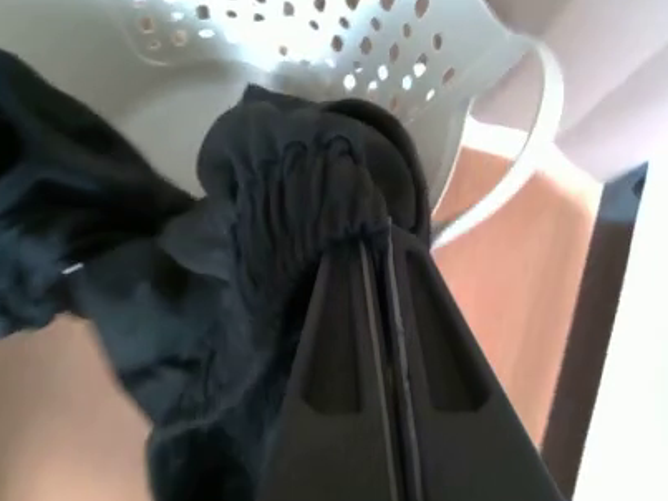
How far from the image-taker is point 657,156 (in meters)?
0.645

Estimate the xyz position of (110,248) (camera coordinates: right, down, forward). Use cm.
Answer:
(-13.5, -0.1, 32.4)

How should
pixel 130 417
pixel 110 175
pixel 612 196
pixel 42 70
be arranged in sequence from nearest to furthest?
pixel 110 175 < pixel 42 70 < pixel 130 417 < pixel 612 196

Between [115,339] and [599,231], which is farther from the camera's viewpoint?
[599,231]

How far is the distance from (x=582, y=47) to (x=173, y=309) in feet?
1.622

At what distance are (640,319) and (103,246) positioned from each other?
0.559m

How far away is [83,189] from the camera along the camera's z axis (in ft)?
1.102

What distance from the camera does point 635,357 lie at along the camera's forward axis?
1.910 feet

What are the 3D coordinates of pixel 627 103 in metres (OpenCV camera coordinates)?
(0.326, -0.163, 0.604)

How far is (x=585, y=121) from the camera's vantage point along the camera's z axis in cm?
65.9

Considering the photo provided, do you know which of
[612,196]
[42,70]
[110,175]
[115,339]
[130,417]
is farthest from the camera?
[612,196]

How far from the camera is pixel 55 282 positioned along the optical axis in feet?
1.063

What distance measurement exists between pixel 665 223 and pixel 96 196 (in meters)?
0.601

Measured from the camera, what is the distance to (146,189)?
36.5 centimetres

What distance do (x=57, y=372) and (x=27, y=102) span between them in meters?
0.370

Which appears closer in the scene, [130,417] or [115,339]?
[115,339]

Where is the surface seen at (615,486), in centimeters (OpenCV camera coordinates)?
(28.4, 23.9, 53.5)

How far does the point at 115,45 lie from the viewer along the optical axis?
584mm

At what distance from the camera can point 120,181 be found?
0.354m

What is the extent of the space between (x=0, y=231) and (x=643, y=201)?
673mm

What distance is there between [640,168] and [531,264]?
0.177 meters

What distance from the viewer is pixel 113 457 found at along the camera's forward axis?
590 millimetres

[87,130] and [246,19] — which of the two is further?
[246,19]
